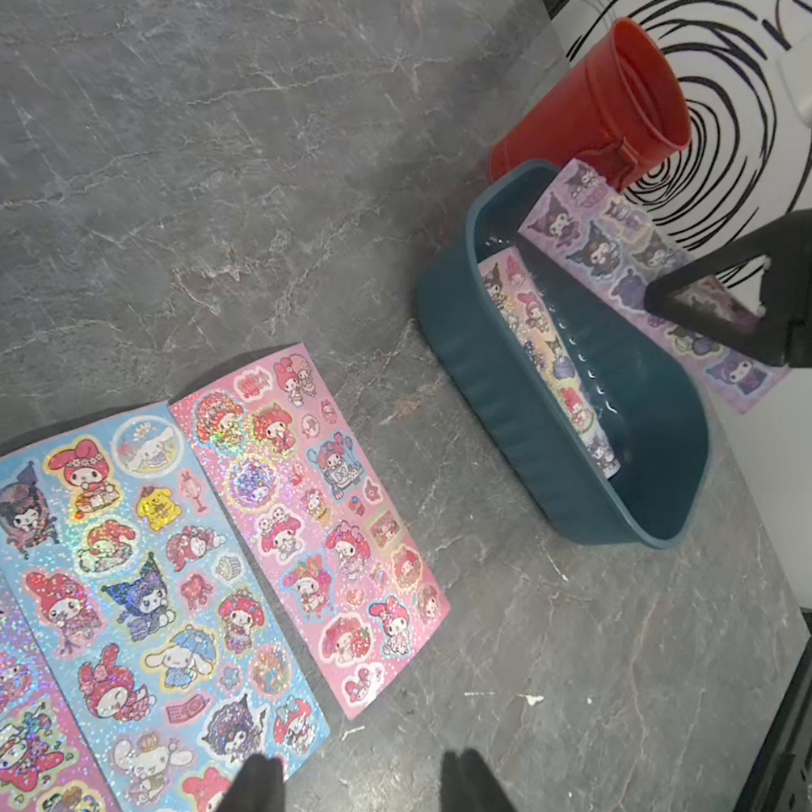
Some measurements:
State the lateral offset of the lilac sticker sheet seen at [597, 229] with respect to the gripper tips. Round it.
Roughly 15 cm to the right for the lilac sticker sheet seen at [597, 229].

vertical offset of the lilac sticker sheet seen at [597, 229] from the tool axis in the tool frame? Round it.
The gripper's vertical error to the lilac sticker sheet seen at [597, 229], expressed in its own frame, is 6 cm up.

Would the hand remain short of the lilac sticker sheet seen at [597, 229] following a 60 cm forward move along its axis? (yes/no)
No.

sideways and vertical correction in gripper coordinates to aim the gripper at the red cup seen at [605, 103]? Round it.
The alignment correction needed for the red cup seen at [605, 103] in the gripper's frame is 17 cm to the right and 13 cm up.

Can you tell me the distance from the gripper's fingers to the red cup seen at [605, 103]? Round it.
43 cm away.

